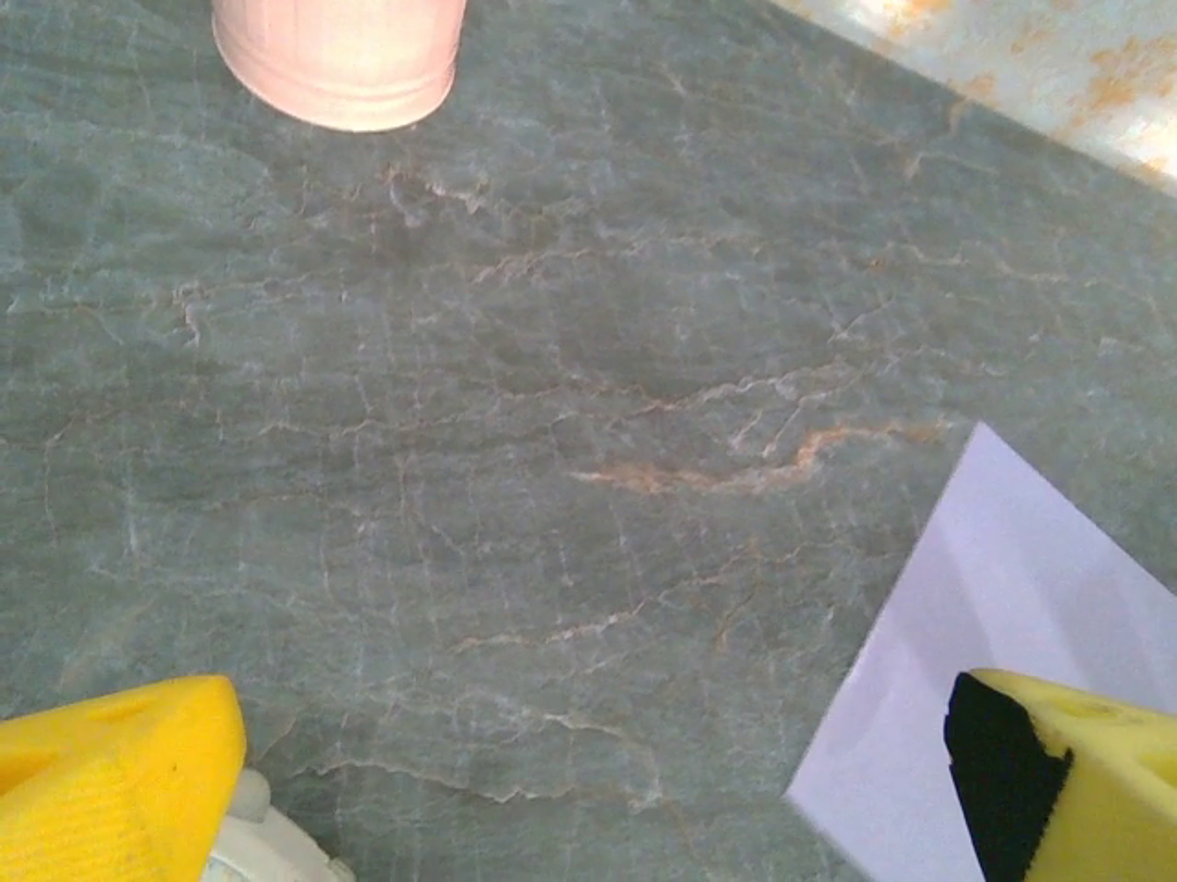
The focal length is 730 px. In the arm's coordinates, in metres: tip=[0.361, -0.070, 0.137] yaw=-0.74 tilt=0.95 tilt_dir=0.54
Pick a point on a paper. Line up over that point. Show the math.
Paper: pixel (1016, 583)
Going straight down, the gripper lands at: (426, 749)
Gap right in the picture ≈ 0.236 m
Gap up in the picture ≈ 0.065 m
Picture right, in the arm's axes = (cos(yaw), sin(yaw)) = (cos(-0.74), sin(-0.74)) = (0.738, -0.674)
Picture up, in the arm's axes = (-sin(yaw), cos(yaw)) = (0.674, 0.738)
Move = gap right · picture right + gap up · picture up = 0.236 · (0.738, -0.674) + 0.065 · (0.674, 0.738) = (0.218, -0.111) m
Target = tip + move = (0.361, -0.070) + (0.218, -0.111) = (0.579, -0.181) m
Length of the move = √(0.218² + (-0.111)²) = 0.245 m
Lined up to begin with (within 0.02 m)? 0.245 ≥ 0.02, so no
